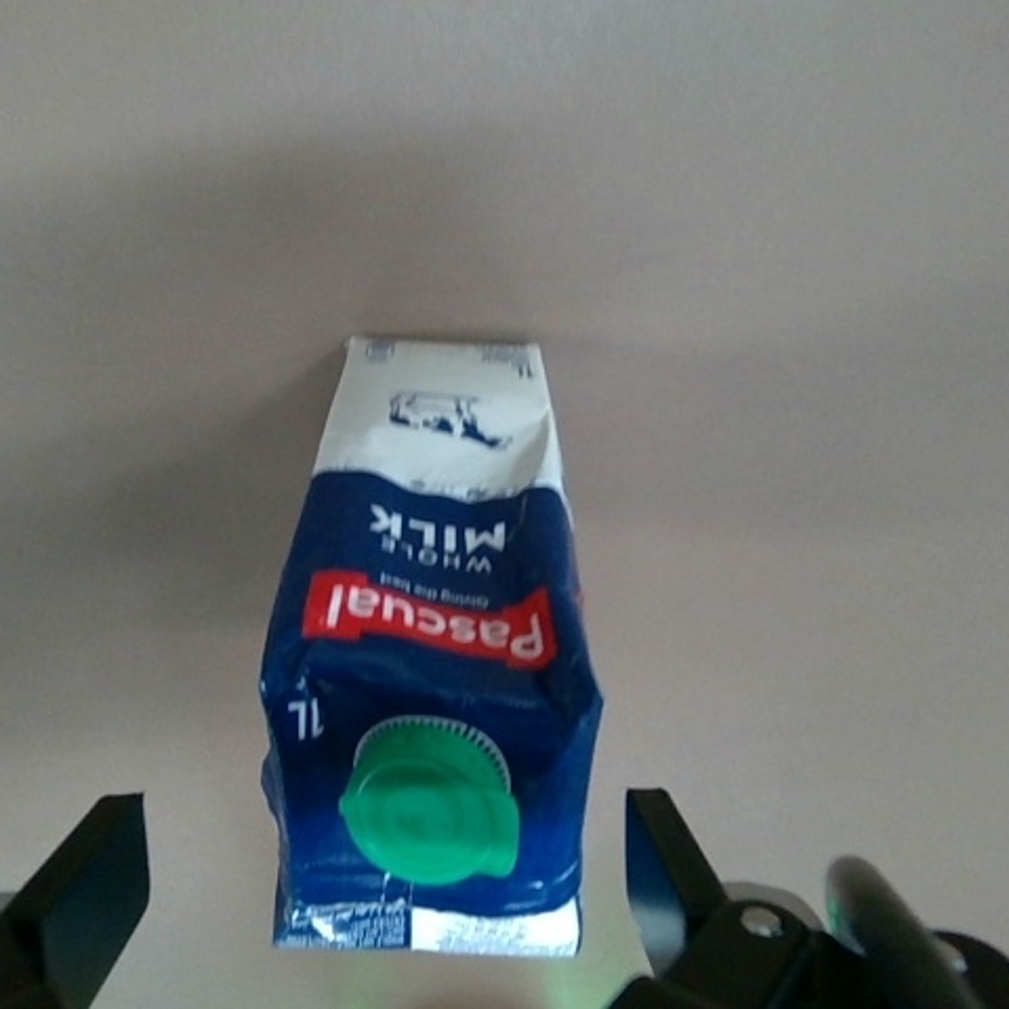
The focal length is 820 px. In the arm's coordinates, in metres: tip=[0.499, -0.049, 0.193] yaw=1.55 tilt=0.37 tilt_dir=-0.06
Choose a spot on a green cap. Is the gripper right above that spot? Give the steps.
Green cap: pixel (427, 804)
Spot straight below the gripper: (386, 803)
Gap right in the image ~ 0.009 m
Gap up in the image ~ 0.008 m
Image right, in the arm's axes = (cos(yaw), sin(yaw)) = (cos(1.55), sin(1.55)) = (0.021, 1.000)
Image up, in the arm's axes = (-sin(yaw), cos(yaw)) = (-1.000, 0.021)
Move = gap right * image right + gap up * image up = 0.009 * (0.021, 1.000) + 0.008 * (-1.000, 0.021) = (-0.008, 0.009) m
New position = tip + move = (0.499, -0.049) + (-0.008, 0.009) = (0.491, -0.040) m
Distance to move = sqrt((-0.008)**2 + 0.009**2) = 0.012 m
Lined up (within 0.02 m)? 0.012 < 0.02, so yes
